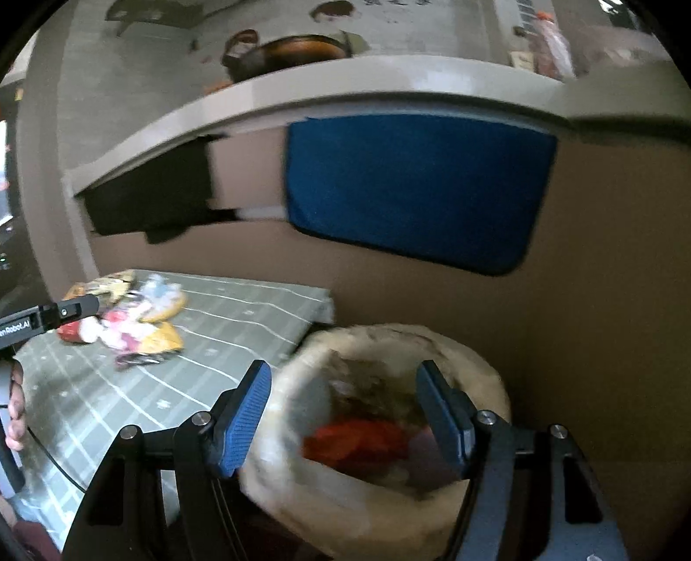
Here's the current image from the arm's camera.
Please verify whether the lens is less than 21 inches from point [490, 321]. True or false? -> True.
whats closer to the camera point [410, 174] or point [451, 506] -> It's point [451, 506].
Could you estimate how far point [170, 369] is from the camera (inches)? -> About 10.9 inches from the camera.
Distance of point [446, 278] from the lens (inches)? -> About 15.1 inches from the camera.
I'm wondering how far point [242, 349] is from point [446, 278]. In inches, please. -> I get 12.0 inches.
Depth comparison between point [408, 401] and point [242, 349]: which is farther? -> That would be point [242, 349].
